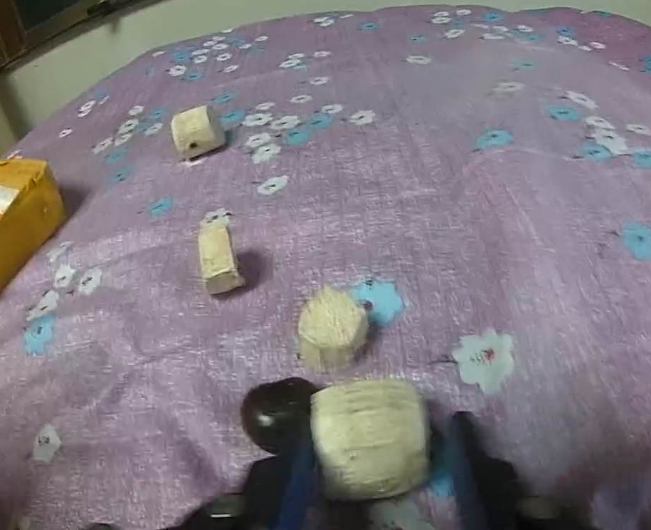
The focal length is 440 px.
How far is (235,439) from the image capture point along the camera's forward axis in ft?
0.43

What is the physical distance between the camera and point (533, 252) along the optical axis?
151 mm

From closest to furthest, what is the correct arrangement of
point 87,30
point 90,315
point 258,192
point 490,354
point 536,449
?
point 536,449 < point 490,354 < point 90,315 < point 258,192 < point 87,30

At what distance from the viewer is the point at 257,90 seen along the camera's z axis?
1.208 feet

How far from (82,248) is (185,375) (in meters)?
0.14

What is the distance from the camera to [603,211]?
0.17 meters

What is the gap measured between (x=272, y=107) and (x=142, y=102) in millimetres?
191

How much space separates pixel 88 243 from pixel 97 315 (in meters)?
0.07

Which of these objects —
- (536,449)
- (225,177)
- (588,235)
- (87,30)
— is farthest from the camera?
(87,30)

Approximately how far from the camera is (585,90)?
0.26 metres

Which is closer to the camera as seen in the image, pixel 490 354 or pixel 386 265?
pixel 490 354

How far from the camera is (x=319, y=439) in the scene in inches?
4.06

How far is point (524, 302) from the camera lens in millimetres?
141

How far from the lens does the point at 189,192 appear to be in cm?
25.2

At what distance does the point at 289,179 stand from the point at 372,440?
0.549 feet

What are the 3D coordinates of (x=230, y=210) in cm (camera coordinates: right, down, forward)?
(-5.0, -2.9, 22.8)

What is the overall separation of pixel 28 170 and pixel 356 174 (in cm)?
26.5

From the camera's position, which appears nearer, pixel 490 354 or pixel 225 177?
pixel 490 354

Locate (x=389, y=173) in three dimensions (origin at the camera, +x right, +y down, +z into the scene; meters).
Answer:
(0.032, -0.048, 0.224)

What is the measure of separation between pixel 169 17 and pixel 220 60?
1.01 m

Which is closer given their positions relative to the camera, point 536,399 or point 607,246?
point 536,399

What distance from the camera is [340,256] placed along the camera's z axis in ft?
0.61

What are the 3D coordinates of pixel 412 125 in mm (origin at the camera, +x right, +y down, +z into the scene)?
(52, -88, 260)
